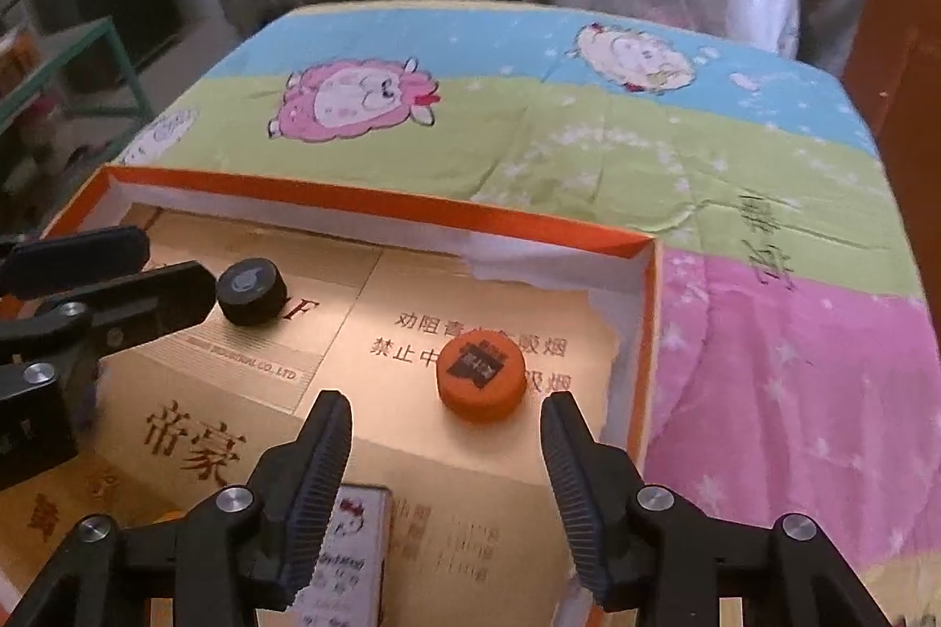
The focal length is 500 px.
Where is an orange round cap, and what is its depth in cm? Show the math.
Location: (481, 373)
Endpoints: (477, 329), (485, 424)
Size in the image = √((485 - 477)² + (424 - 329)²) = 95 px
Real size ≈ 3.2 cm
Distance = focal length × real size / size in the image = 500 × 3.2 / 95 = 16.8 cm
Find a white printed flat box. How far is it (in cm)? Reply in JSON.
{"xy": [339, 601], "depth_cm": 11.6}
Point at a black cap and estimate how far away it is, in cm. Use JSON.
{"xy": [250, 289], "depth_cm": 19.1}
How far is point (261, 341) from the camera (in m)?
0.188
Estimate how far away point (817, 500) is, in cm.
12.9
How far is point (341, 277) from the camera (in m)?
0.206
